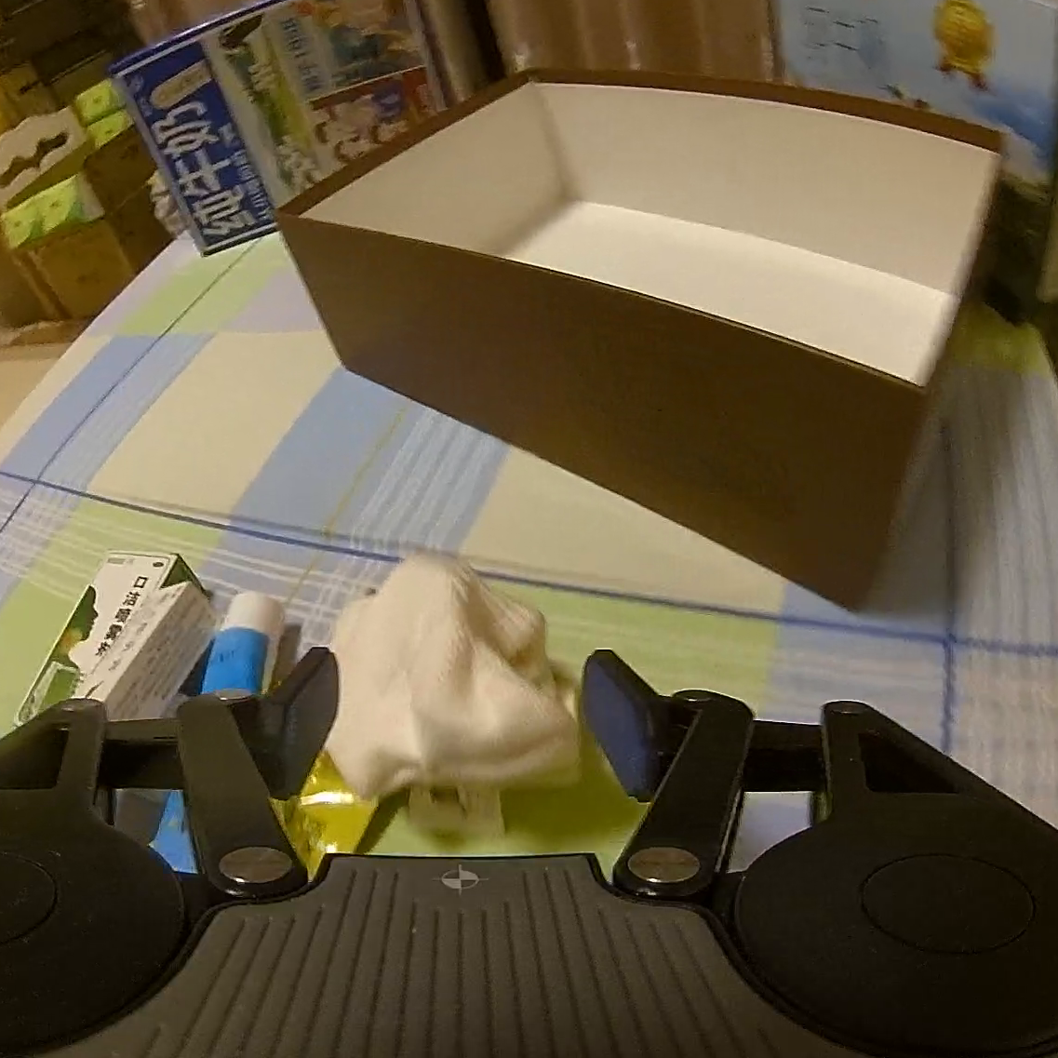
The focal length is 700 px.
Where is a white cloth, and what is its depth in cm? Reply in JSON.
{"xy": [452, 696], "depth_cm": 18.9}
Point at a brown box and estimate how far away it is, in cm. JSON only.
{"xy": [587, 229], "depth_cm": 48.9}
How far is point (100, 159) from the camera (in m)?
1.086
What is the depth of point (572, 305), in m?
0.246
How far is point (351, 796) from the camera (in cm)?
24.5
